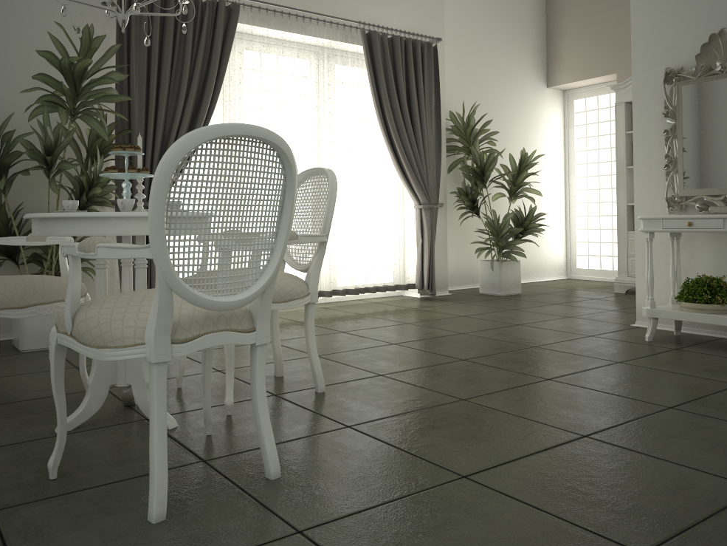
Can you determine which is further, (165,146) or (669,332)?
(165,146)

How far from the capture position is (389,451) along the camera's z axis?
2.29 metres

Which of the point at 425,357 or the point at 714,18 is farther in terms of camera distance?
the point at 714,18

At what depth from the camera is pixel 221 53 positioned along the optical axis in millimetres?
5122

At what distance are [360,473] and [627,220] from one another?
5659 millimetres

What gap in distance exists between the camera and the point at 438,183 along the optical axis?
6.61 metres

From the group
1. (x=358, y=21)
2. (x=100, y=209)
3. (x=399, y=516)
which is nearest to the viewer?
(x=399, y=516)

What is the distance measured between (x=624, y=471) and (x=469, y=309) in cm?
375

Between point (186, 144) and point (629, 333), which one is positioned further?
point (629, 333)

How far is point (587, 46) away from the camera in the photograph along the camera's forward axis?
7785 mm

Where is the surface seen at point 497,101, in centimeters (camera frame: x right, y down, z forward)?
(164, -208, 778)

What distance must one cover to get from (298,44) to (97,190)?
96.4 inches

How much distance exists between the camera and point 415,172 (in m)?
6.28

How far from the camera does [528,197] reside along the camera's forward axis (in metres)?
7.20

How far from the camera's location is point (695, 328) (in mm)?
4517

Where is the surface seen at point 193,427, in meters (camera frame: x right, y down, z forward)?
(-0.66, 0.59, 2.58)

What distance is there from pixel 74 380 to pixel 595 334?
326cm

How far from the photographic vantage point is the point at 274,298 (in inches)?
112

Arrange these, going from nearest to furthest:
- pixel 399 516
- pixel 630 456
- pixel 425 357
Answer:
pixel 399 516 < pixel 630 456 < pixel 425 357

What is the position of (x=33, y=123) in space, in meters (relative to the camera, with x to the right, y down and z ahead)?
(-2.35, -1.06, 4.54)

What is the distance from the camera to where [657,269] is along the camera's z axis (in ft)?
15.4

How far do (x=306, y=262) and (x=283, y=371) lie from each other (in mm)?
672

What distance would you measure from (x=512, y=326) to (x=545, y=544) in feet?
10.8
